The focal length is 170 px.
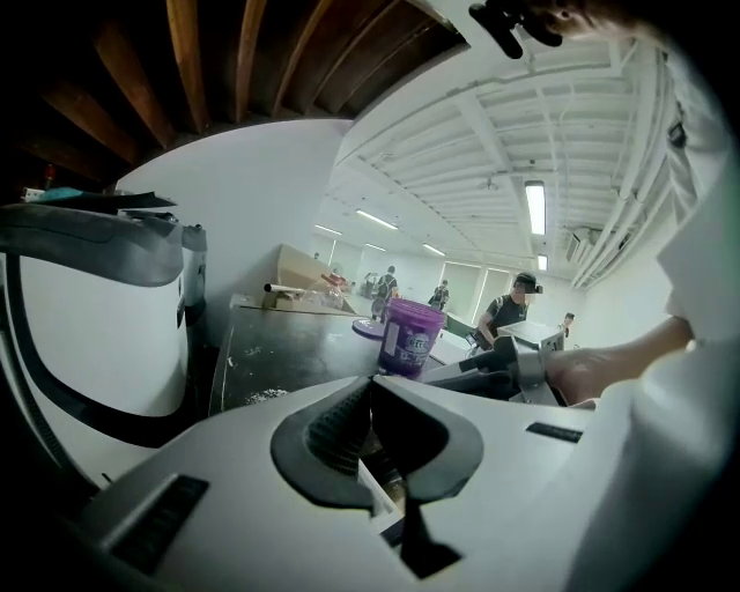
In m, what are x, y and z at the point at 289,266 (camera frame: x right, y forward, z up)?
(-0.632, 1.325, 0.214)

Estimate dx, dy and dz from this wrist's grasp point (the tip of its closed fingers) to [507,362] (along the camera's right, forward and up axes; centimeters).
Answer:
(14.5, 4.6, -2.3)

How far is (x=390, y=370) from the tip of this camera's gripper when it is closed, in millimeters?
337

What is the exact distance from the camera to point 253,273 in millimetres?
1302

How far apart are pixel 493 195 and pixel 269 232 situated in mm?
2881

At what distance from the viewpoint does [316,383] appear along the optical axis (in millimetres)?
296

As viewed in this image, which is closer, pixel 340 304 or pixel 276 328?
pixel 276 328

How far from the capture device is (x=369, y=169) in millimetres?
2263

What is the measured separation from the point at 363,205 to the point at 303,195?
9.329ft

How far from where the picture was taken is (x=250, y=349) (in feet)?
1.060

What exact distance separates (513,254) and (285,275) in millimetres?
5223

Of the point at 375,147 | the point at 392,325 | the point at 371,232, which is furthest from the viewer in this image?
the point at 371,232

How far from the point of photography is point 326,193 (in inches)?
144.98

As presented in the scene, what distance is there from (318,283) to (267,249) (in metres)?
0.685

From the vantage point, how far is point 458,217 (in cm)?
316.8

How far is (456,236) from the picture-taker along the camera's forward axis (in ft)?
13.328

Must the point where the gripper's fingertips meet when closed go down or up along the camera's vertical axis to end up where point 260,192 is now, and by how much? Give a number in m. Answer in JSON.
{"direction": "up", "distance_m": 0.844}

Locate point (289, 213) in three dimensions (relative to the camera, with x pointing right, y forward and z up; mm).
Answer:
(-670, 1340, 680)

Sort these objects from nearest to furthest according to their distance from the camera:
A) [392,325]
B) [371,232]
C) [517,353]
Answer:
1. [517,353]
2. [392,325]
3. [371,232]

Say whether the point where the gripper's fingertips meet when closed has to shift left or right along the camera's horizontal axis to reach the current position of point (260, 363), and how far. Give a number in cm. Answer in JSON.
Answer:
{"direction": "left", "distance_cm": 21.6}

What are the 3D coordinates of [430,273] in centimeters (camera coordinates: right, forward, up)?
(180.7, 490.9, 57.6)

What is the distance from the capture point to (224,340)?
1.040ft

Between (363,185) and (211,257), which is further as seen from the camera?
(363,185)

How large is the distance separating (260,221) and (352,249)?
4.389 metres

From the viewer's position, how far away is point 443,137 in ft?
4.539

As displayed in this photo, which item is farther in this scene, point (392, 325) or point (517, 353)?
point (392, 325)

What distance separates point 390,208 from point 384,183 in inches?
48.52
